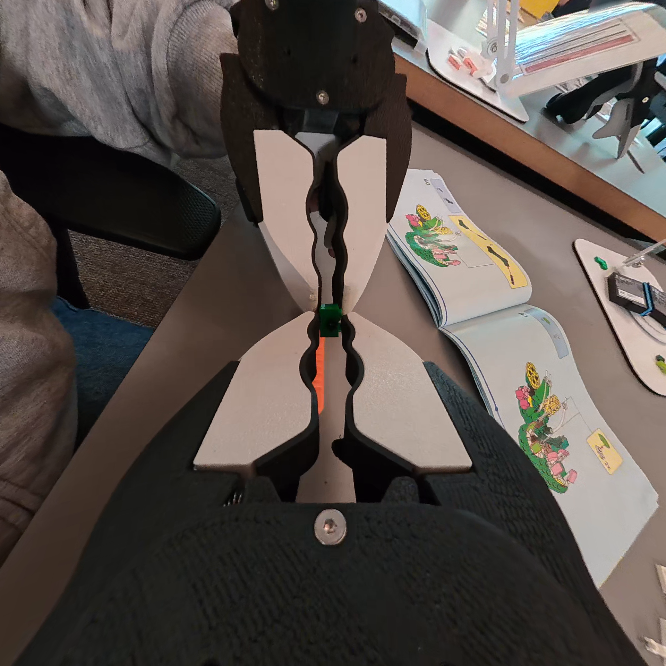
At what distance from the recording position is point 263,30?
0.121m

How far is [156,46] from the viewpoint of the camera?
163 millimetres

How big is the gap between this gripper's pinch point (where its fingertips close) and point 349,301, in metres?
0.013

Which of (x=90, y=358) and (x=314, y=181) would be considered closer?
(x=314, y=181)

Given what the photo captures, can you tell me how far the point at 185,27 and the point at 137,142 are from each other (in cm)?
8.6

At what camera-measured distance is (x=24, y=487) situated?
0.547 feet

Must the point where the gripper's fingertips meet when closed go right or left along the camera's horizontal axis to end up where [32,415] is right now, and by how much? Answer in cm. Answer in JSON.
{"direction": "left", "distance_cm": 18.5}

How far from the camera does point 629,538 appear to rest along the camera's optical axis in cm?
20.5

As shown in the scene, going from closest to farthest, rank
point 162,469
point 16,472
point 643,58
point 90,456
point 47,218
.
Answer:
point 162,469 < point 90,456 < point 16,472 < point 47,218 < point 643,58

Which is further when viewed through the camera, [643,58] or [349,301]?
[643,58]

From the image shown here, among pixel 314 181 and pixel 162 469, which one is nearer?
pixel 162 469

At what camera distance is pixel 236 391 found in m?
0.083

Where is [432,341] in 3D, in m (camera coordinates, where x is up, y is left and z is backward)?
(-0.007, -0.081, -0.227)

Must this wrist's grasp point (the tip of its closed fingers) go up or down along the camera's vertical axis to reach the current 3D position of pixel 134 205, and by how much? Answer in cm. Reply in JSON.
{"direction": "up", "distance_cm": 9.1}

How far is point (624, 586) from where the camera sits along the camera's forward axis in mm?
187

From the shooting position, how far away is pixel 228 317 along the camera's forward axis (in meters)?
0.178

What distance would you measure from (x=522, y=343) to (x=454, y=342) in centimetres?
6.2

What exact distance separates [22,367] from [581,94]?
0.748 m

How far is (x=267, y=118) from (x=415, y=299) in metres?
0.168

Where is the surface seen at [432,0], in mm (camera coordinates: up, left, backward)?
(677, -202, -569)

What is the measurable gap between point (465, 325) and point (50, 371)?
0.305 m

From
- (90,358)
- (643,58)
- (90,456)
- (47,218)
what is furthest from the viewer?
(643,58)

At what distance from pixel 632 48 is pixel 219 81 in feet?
1.731

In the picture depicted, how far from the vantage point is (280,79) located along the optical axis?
12.4cm

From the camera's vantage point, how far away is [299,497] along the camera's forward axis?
0.148 metres

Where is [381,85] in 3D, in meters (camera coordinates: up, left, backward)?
(0.118, -0.023, -0.134)

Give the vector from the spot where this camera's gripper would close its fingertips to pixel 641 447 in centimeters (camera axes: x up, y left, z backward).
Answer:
(-11.2, -28.1, -10.9)
